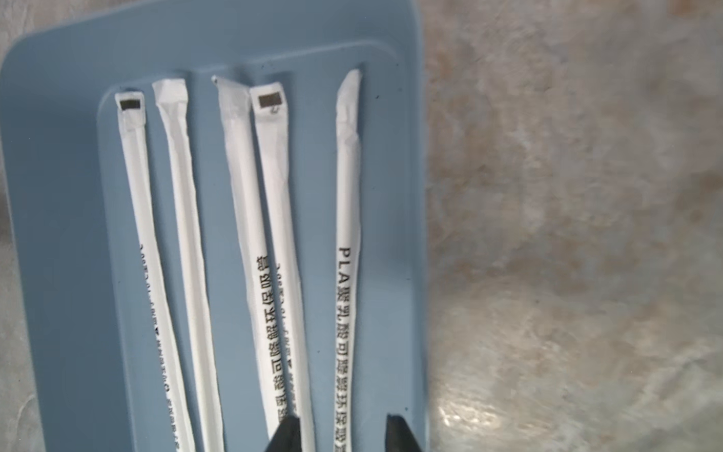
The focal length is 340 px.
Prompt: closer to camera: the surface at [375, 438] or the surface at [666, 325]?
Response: the surface at [666, 325]

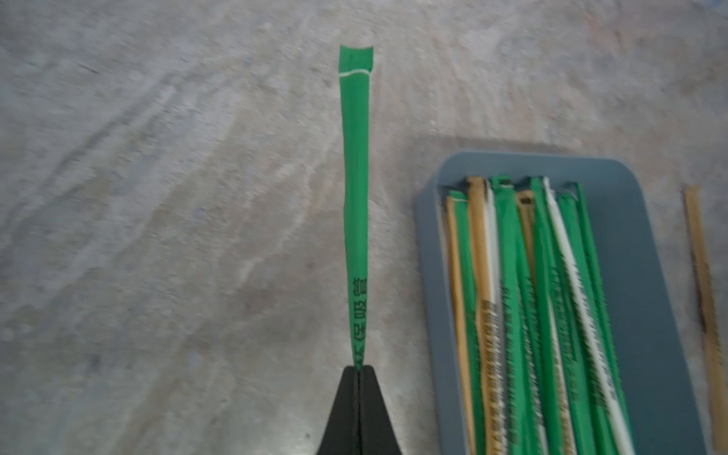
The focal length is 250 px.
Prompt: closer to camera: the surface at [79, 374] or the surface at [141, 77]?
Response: the surface at [79, 374]

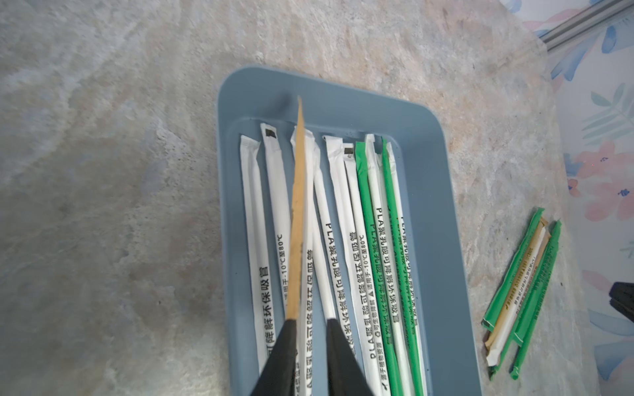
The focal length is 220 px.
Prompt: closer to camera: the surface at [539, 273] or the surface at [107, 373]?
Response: the surface at [107, 373]

